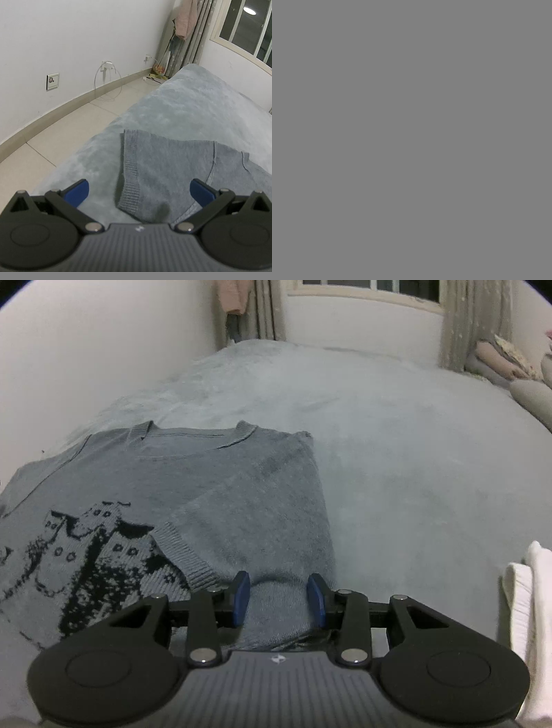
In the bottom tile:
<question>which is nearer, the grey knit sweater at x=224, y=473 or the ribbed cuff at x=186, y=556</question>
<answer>The ribbed cuff.</answer>
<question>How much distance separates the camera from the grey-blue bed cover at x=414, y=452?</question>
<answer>0.281 m.</answer>
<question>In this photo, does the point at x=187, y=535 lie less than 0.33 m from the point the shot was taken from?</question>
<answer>Yes.</answer>
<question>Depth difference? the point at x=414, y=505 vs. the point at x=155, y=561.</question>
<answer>0.030 m.</answer>
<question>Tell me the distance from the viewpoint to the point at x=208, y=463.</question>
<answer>0.269 m.</answer>
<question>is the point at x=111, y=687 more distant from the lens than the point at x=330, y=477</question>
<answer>No.</answer>
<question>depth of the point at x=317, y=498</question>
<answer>0.219 m.</answer>
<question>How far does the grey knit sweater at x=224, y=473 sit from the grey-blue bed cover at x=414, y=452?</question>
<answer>0.224 m.</answer>
